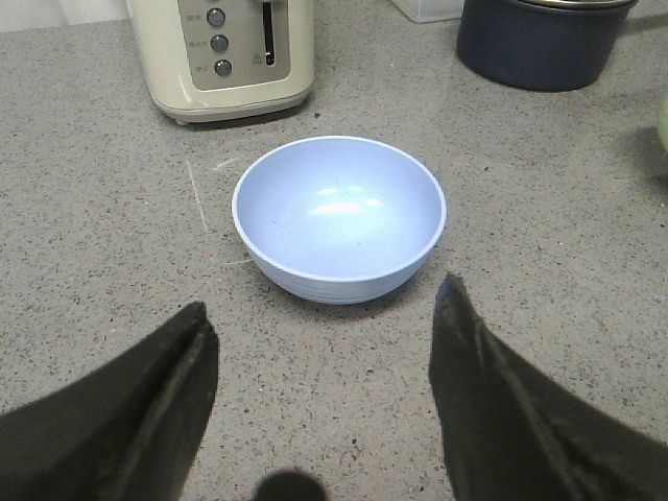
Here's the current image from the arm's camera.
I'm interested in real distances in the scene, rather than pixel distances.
Point <204, 72> and point <247, 289> are 0.189 meters apart.
The camera sees point <598, 19> at a depth of 0.465 meters.
The distance between the lens and point <253, 209> is 0.340 meters.
